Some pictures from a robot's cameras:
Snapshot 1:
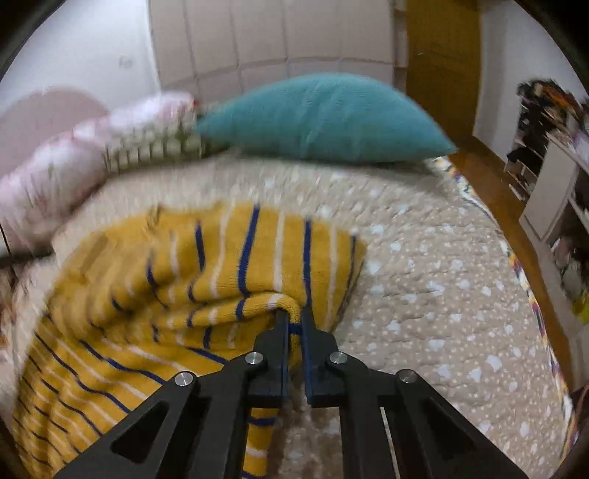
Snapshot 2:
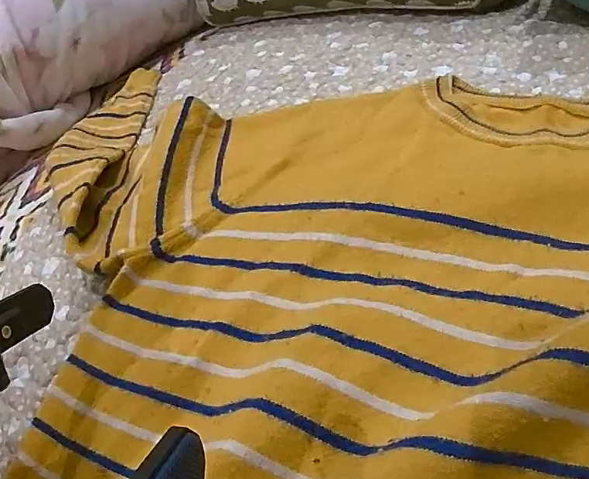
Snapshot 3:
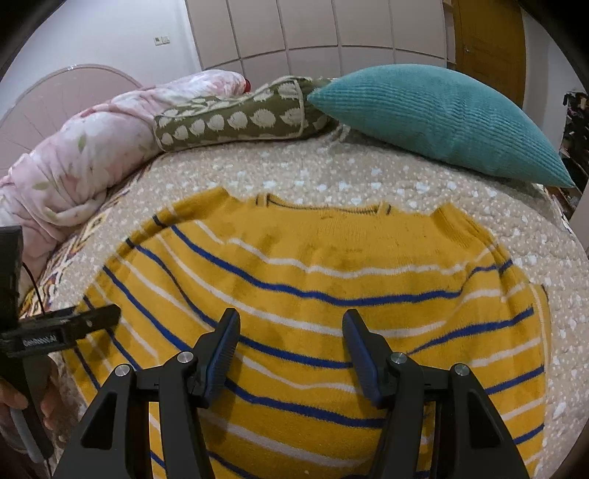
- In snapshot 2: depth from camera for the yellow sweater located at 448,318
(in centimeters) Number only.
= 19.5
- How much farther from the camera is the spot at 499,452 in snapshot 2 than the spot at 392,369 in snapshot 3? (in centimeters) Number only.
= 6.9
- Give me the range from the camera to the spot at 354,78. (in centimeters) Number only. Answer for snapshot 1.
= 32.2
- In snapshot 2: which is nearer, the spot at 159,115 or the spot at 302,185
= spot at 302,185
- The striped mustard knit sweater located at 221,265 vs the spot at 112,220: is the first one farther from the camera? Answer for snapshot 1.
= no
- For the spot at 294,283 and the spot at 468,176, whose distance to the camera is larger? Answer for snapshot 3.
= spot at 468,176
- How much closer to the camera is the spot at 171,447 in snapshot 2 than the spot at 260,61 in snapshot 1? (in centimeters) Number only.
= 128.5
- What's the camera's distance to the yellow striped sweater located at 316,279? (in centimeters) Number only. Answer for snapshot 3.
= 14.5
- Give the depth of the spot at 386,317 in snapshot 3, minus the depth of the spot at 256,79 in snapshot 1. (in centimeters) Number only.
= -140.2
